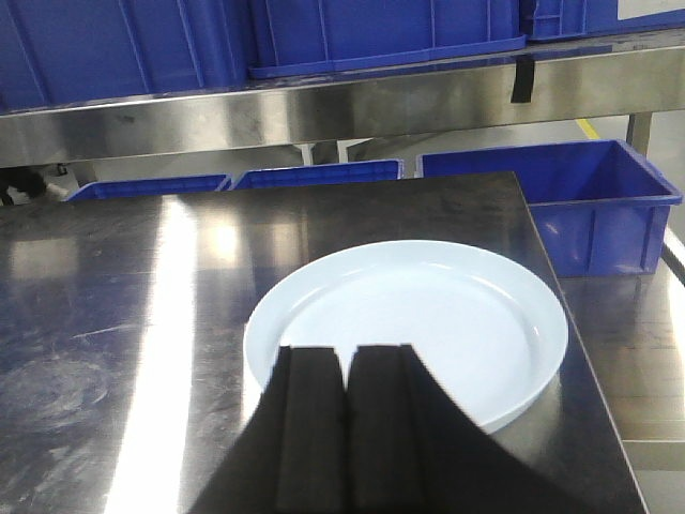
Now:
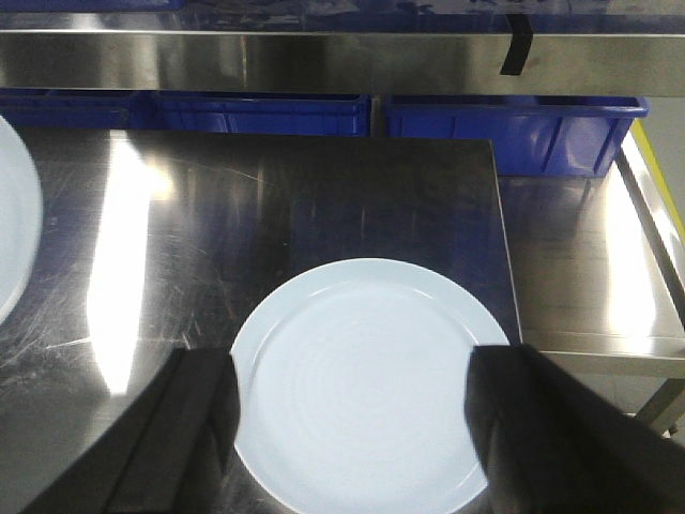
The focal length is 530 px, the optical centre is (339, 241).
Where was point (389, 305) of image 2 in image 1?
[419, 283]
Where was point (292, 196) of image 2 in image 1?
[323, 221]
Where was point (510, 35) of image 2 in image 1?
[514, 65]
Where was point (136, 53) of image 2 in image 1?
[187, 116]
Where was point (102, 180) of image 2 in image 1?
[148, 224]
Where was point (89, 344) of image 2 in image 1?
[119, 331]
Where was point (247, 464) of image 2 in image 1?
hidden
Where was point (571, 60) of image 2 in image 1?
[574, 82]
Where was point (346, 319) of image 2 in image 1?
[375, 296]
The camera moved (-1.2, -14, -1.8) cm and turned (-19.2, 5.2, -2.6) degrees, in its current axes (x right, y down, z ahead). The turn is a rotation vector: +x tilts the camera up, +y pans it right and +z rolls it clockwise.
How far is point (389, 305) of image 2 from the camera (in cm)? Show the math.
Match in image 1: (419, 283)
Lens distortion: small
Without the rotation = (419, 283) rotated by (19.2, -5.2, 2.6) degrees = (374, 105)
Disparity in y = 105 − 305 = -200 px
Pixels from centre = 105 − 241 = -136 px
Depth = (focal length × move down − pixels from centre × move ahead) ÷ disparity = (530 × (-14) − (-136) × (-1.8)) ÷ (-200) = (-7420 − 244.8) ÷ (-200) = -7664.8 ÷ (-200) = 38.3 cm
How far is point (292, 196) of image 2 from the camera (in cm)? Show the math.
Match in image 1: (323, 221)
Lens distortion: small
Without the rotation = (323, 221) rotated by (19.2, -5.2, 2.6) degrees = (276, 31)
Disparity in y = 31 − 196 = -165 px
Pixels from centre = 31 − 241 = -210 px
Depth = (focal length × move down − pixels from centre × move ahead) ÷ disparity = (530 × (-14) − (-210) × (-1.8)) ÷ (-165) = (-7420 − 378) ÷ (-165) = -7798 ÷ (-165) = 47.3 cm
